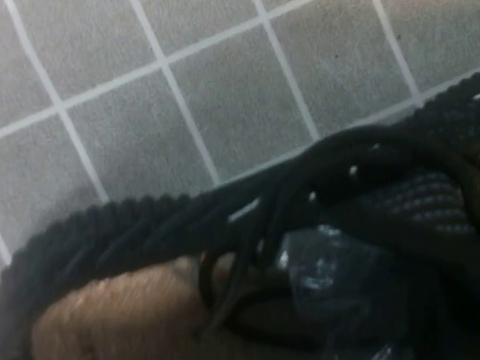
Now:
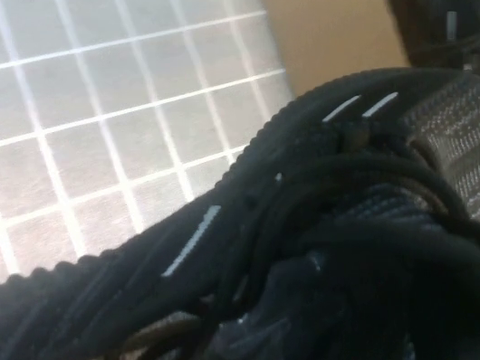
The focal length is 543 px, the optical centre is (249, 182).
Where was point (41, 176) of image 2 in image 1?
[174, 141]
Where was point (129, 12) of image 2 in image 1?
out of view
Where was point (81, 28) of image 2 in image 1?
out of view
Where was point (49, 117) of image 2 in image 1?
[175, 28]
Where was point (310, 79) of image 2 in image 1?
out of view
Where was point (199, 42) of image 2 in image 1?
out of view
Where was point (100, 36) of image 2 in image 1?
out of view
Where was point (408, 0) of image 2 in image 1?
out of view
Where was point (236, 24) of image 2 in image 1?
out of view
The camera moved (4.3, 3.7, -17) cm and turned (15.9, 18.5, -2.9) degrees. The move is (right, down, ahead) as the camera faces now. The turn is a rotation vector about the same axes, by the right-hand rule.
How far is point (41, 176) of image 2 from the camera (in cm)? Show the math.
Same point in image 1: (174, 141)
Lens distortion: small
Corrected for the turn = (174, 141) rotated by (-15.9, -18.5, 2.9) degrees = (-26, 289)
Disparity in y = 289 - 176 = 113 px
Pixels from centre = 289 - 182 = 107 px
Depth = (focal length · move down - pixels from centre · move ahead) / disparity = (543 · 3.7 - 107 · (-17)) / 113 = (2009.1 - (-1819)) / 113 = 3828.1 / 113 = 33.9 cm
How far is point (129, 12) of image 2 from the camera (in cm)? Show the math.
Same point in image 1: out of view, so can't triangulate
Estimated depth ≈ 38.3 cm
